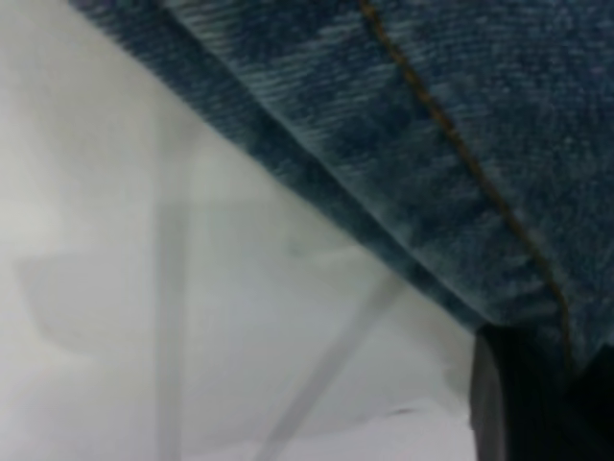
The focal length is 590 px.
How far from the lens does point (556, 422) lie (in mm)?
89

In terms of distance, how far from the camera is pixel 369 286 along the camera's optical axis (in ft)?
0.447

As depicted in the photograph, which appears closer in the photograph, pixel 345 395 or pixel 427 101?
pixel 427 101

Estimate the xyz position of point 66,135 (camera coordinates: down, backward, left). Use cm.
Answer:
(-1.9, -11.3, 4.7)

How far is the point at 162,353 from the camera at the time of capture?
5.75 inches

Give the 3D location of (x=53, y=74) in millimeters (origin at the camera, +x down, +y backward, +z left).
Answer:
(-29, -106, 46)

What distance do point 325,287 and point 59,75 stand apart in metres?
0.070

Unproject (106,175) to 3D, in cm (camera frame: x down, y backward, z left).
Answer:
(-1.3, -11.8, 4.1)

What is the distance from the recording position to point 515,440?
8.4cm

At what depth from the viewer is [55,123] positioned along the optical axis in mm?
111

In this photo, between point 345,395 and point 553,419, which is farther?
point 345,395

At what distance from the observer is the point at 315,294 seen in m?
0.138

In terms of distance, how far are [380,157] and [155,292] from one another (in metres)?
0.059

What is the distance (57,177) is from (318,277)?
58 millimetres

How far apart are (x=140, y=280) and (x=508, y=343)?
8.0 centimetres

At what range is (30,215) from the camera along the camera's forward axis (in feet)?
0.399

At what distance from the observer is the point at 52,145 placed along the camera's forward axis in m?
0.114

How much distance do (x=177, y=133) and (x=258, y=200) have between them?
0.83 inches

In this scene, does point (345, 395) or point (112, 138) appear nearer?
point (112, 138)

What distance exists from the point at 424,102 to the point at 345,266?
4.0 cm

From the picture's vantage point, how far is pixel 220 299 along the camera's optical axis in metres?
0.137
